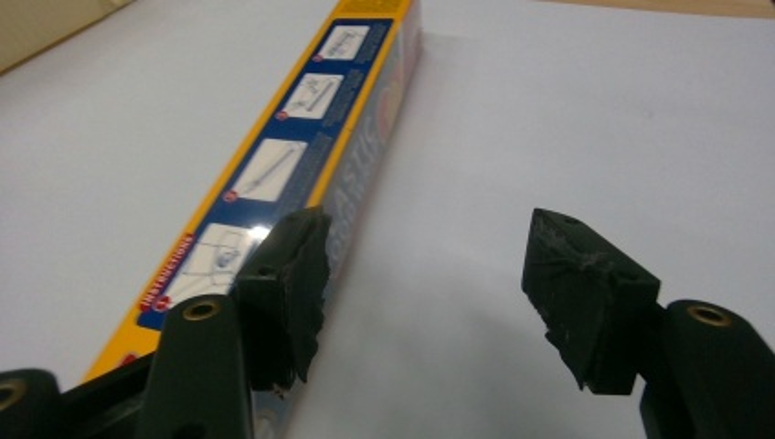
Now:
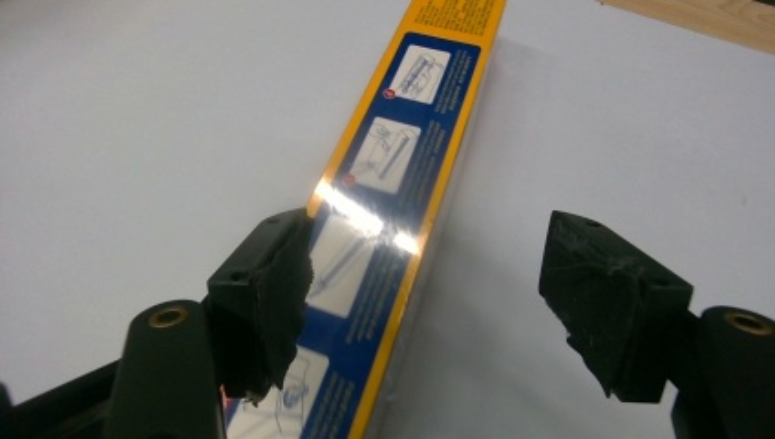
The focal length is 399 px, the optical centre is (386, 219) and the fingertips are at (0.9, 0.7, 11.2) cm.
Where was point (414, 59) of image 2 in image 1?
[339, 34]
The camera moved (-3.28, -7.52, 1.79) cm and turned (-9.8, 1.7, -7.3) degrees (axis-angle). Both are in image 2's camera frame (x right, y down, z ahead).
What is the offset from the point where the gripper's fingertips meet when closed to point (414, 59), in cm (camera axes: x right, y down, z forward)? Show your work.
In image 1: (339, 34)
Lens distortion: small
Without the rotation = (339, 34) rotated by (9.8, -1.7, 7.3) degrees = (353, -64)
Shift in y = -64 − 59 = -123 px
Pixels from centre = -64 − 219 = -283 px
Depth = (focal length × move down − pixels from centre × move ahead) / shift = (399 × (-7.52) − (-283) × 1.79) / (-123) = (-3000.48 − (-506.57)) / (-123) = -2493.91 / (-123) = 20.3 cm
Right of the camera = (x − centre x) × depth / focal length = (414 − 386) × 20.3 / 399 = 1.4 cm
Down from the camera = (y − centre y) × depth / focal length = (59 − 219) × 20.3 / 399 = -8.1 cm
From the fingertips = (right, down, depth) − fingertips = (1.4, -8.1, 20.3) − (0.9, 0.7, 11.2) = (0.5, -8.8, 9.1) cm
If I closed now, would that point be between the fingertips? no
